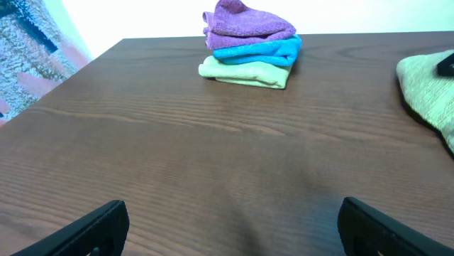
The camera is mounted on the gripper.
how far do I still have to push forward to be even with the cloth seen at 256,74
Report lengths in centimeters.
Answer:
31.4 centimeters
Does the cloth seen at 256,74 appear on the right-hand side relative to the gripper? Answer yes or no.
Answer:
yes
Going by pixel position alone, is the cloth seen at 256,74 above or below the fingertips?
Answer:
above
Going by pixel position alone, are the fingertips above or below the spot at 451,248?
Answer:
above
